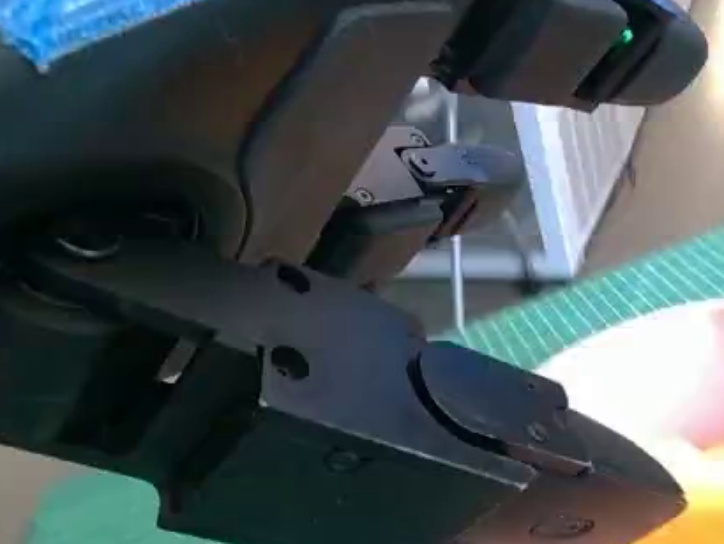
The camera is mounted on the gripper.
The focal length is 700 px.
Report the depth value at the spot at <657, 384>. Use cm. Tell me briefly.
24.5 cm.
Camera-to-spot at <700, 327> range (cm)? Answer in a sentence.
Its depth is about 24.3 cm.
Which of the spot at <592, 331> or the spot at <721, 348> is the shorter distance from the camera? Answer in a sentence.
The closer one is the spot at <721, 348>.
How much distance separates the camera from the spot at <150, 541> (cm)? Answer in a sentence.
The spot at <150, 541> sits about 37.5 cm away.
The spot at <604, 320> is how far from the camera (cm)? Tell me briefly.
About 40.3 cm from the camera.
